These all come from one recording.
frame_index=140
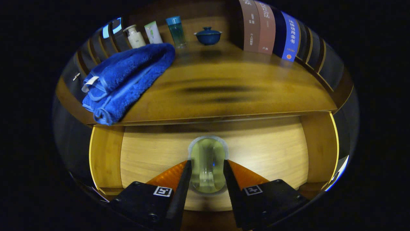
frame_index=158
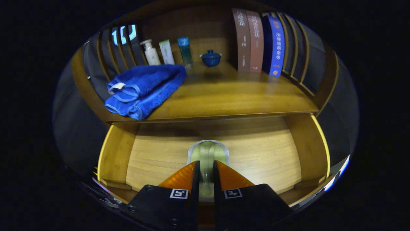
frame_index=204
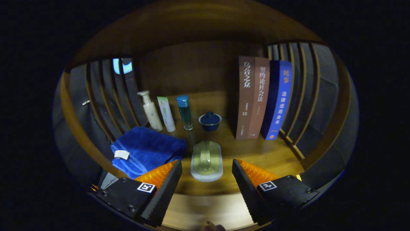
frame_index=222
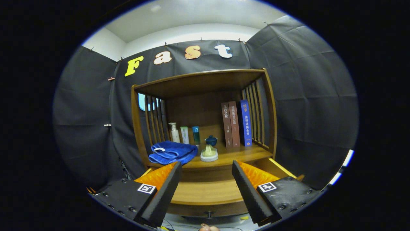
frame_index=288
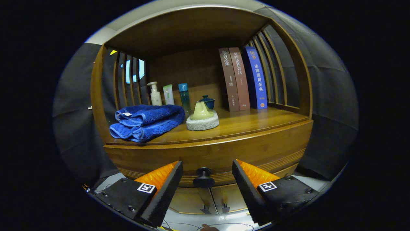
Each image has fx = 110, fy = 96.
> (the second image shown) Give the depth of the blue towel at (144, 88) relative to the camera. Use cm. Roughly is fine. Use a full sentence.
The camera sees the blue towel at (144, 88) at a depth of 16 centimeters.
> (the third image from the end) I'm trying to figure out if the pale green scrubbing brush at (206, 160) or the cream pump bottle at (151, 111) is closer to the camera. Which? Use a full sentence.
Of the pale green scrubbing brush at (206, 160) and the cream pump bottle at (151, 111), the shallower in depth is the pale green scrubbing brush.
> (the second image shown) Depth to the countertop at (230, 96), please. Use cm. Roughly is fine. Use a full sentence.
Relative to the camera, the countertop at (230, 96) sits at a depth of 19 centimeters.
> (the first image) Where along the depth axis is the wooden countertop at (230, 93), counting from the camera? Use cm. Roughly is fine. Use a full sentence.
Looking through the camera, the wooden countertop at (230, 93) is about 11 centimeters away.
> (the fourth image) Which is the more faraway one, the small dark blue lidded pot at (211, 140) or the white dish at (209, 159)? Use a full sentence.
Comparing the white dish at (209, 159) and the small dark blue lidded pot at (211, 140), the more distant object is the small dark blue lidded pot.
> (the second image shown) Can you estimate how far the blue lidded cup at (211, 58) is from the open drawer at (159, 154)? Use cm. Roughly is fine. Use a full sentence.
The direct distance between the open drawer at (159, 154) and the blue lidded cup at (211, 58) works out to 35 centimeters.
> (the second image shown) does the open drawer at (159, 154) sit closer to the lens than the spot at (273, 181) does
no
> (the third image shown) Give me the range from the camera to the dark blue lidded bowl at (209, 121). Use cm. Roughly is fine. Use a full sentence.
By my estimate, the dark blue lidded bowl at (209, 121) is 33 centimeters from the camera.
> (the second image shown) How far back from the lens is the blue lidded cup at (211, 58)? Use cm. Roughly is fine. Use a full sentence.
Seen from the camera, the blue lidded cup at (211, 58) lies at a depth of 28 centimeters.
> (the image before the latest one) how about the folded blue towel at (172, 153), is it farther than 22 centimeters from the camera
yes
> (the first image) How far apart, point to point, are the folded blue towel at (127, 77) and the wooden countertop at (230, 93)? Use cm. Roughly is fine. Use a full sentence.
Measured point to point, the folded blue towel at (127, 77) and the wooden countertop at (230, 93) are 14 centimeters apart.
